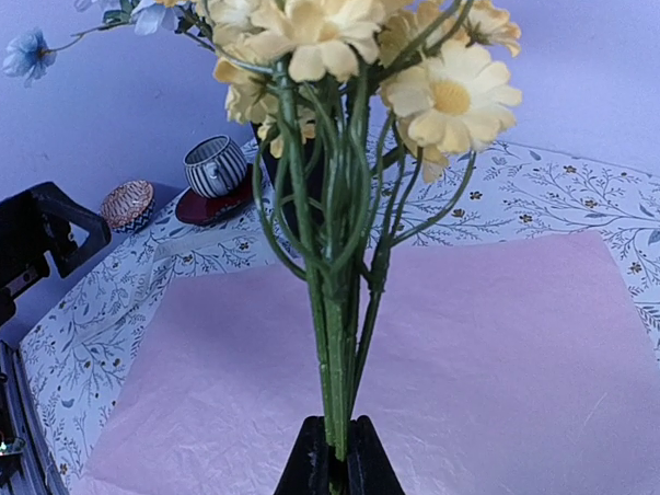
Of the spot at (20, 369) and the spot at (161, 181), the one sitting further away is the spot at (161, 181).
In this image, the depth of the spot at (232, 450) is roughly 27.9 cm.
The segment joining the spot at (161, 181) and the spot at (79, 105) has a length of 23.2 cm.
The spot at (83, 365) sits 39.7 cm from the camera.
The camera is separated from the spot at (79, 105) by 52.0 cm.
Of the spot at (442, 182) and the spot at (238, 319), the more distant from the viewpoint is the spot at (442, 182).
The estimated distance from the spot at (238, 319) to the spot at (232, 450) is 14.8 cm.
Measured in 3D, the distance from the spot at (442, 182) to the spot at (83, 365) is 53.1 cm.
